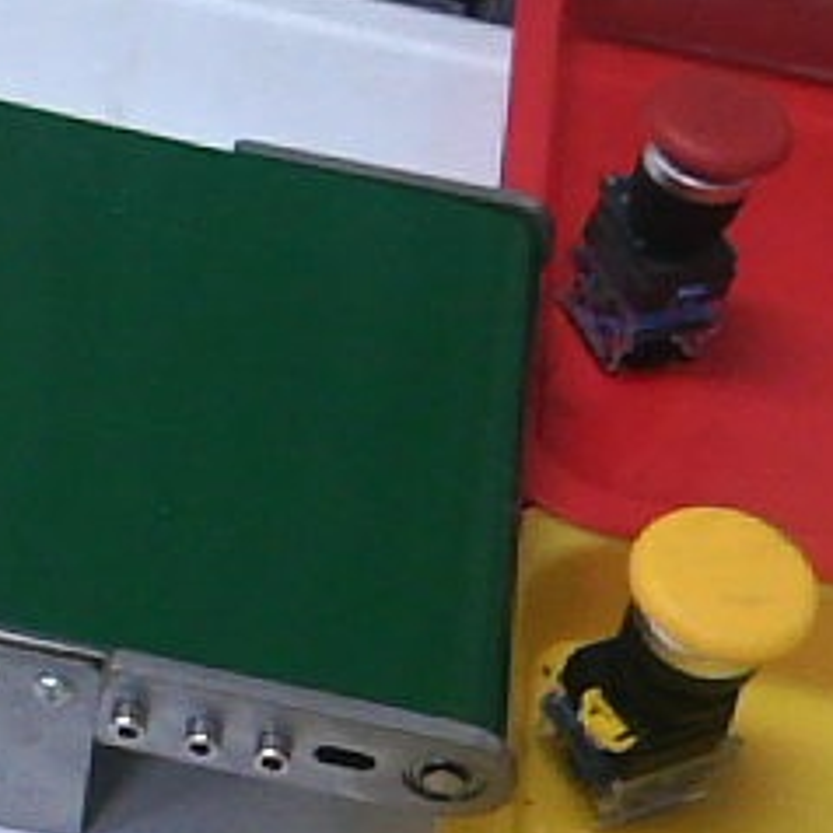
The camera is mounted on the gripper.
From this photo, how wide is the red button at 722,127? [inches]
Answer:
1.4 in.
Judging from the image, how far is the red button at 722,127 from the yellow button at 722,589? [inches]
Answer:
5.7 in.
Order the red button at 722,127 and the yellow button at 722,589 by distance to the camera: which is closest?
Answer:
The yellow button.
